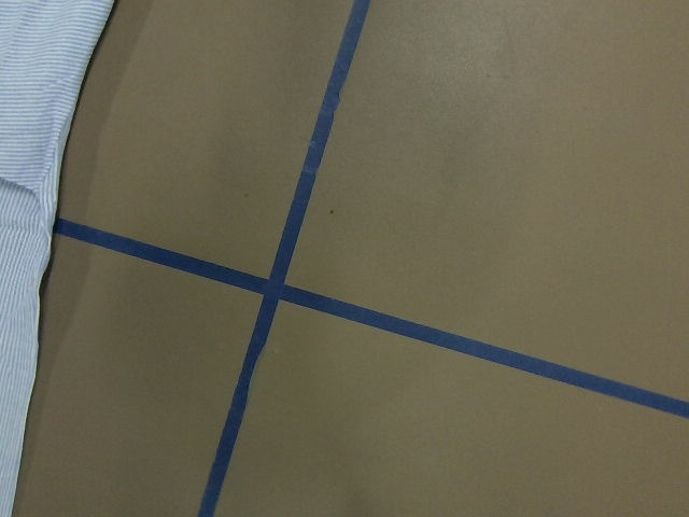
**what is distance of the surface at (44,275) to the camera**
31.1 cm

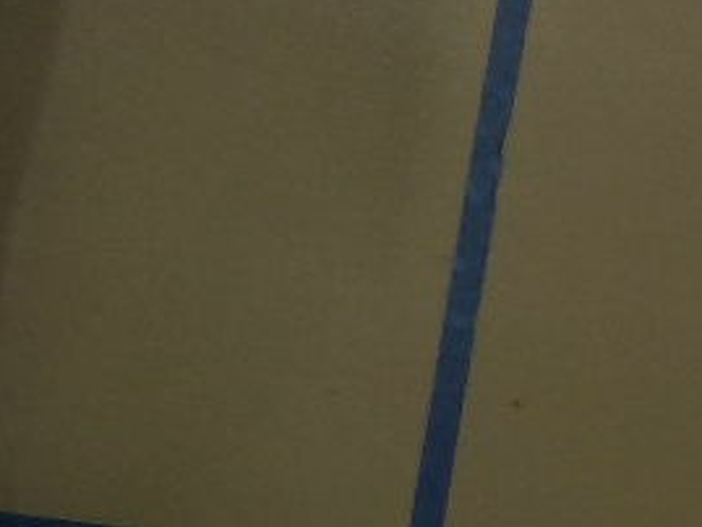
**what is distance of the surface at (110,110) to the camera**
34.9 cm

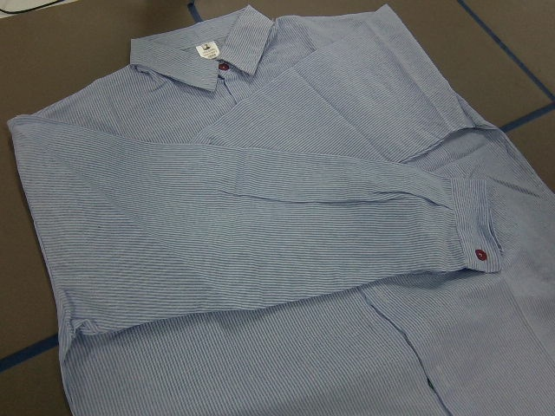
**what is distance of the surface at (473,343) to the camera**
38.8 cm

